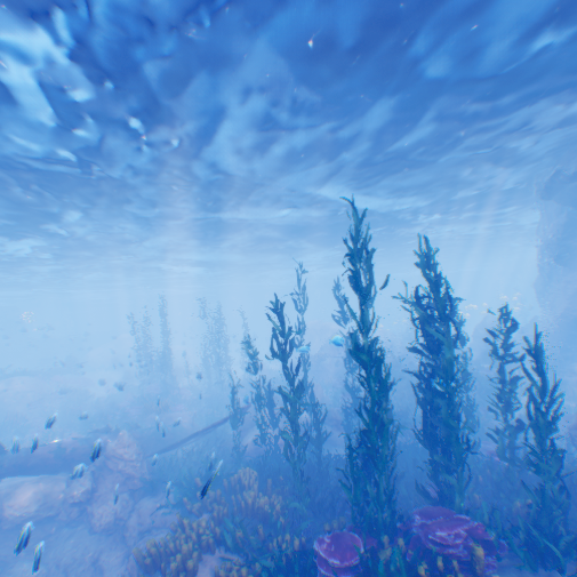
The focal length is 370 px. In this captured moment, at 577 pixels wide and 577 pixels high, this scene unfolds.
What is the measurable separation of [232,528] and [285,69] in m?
11.8

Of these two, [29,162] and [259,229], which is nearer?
[29,162]

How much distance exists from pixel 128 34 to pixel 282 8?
336 centimetres

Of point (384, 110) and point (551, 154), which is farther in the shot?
point (551, 154)

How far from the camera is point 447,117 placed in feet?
42.4

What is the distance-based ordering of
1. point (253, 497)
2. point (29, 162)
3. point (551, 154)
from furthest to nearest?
point (551, 154)
point (29, 162)
point (253, 497)

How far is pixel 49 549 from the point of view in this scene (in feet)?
44.3

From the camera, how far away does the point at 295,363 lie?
4032cm

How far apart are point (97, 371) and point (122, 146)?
3839cm

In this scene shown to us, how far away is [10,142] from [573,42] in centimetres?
1646

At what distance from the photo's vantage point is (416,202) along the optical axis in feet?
75.7

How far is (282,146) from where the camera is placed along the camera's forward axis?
46.3ft

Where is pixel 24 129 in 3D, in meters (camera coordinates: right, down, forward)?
(-7.99, -4.75, 11.63)

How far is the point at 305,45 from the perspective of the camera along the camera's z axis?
906 cm

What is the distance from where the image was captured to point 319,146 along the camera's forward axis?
1436 cm

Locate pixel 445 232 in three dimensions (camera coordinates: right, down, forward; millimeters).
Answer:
(14294, -4986, 33512)

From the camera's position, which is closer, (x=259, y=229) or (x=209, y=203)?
(x=209, y=203)

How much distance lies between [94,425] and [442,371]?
21.9m

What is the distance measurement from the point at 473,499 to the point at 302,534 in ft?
16.2

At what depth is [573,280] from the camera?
22.6 metres

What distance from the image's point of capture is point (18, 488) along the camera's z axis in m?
13.3

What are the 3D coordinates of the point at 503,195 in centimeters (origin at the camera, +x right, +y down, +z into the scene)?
(1352, -573, 2319)

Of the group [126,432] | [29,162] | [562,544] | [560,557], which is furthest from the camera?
[126,432]
